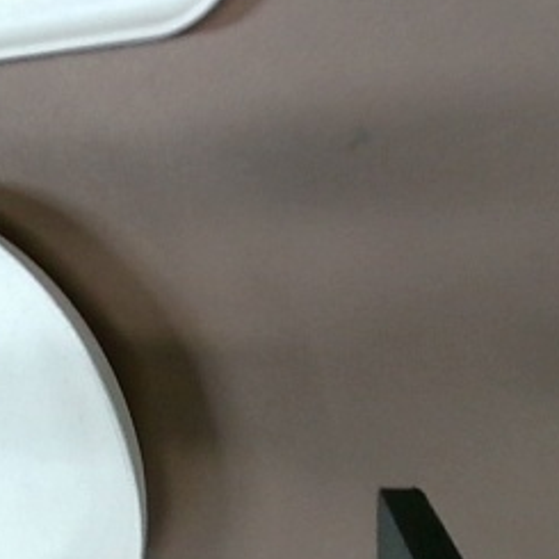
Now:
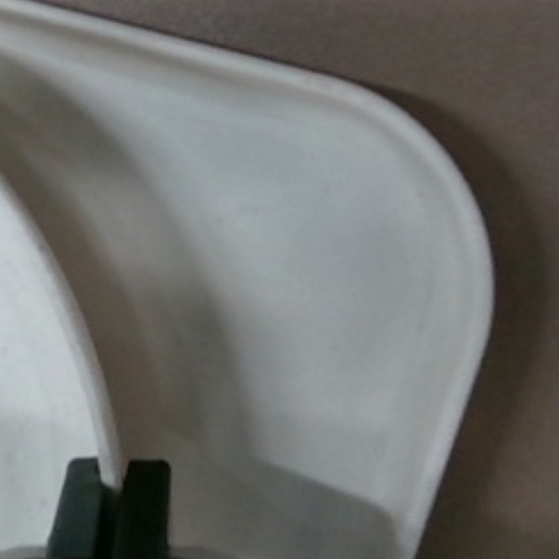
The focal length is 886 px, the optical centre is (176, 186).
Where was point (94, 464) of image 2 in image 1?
on the gripper
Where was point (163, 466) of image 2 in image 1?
on the gripper
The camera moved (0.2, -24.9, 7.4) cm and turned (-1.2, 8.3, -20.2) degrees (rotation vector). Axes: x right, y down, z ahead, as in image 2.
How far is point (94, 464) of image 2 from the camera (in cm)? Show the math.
In image 1: it moves with the camera, so can't triangulate
Estimated depth ≈ 15.5 cm
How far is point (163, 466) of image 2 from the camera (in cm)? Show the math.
In image 1: it moves with the camera, so can't triangulate
Estimated depth ≈ 15.5 cm
